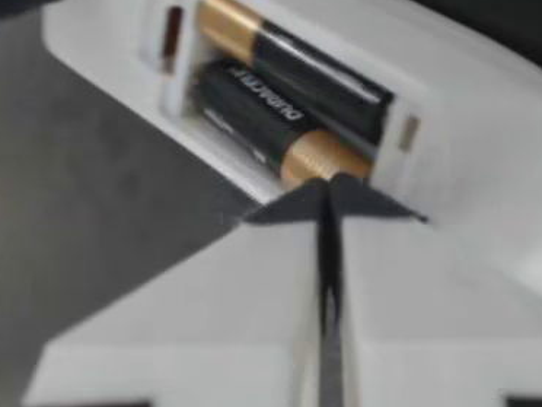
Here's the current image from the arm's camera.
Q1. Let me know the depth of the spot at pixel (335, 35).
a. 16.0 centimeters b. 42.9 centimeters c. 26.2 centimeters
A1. a. 16.0 centimeters

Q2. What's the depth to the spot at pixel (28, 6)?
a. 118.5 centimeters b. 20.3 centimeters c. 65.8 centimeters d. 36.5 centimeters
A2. b. 20.3 centimeters

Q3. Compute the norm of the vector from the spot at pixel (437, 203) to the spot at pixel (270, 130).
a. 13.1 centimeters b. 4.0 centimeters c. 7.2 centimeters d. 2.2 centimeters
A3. b. 4.0 centimeters

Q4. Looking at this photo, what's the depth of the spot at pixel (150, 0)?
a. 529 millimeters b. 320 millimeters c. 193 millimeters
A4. c. 193 millimeters

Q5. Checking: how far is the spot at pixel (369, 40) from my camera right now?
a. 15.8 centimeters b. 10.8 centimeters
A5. a. 15.8 centimeters

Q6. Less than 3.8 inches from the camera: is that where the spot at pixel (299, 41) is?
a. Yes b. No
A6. b. No

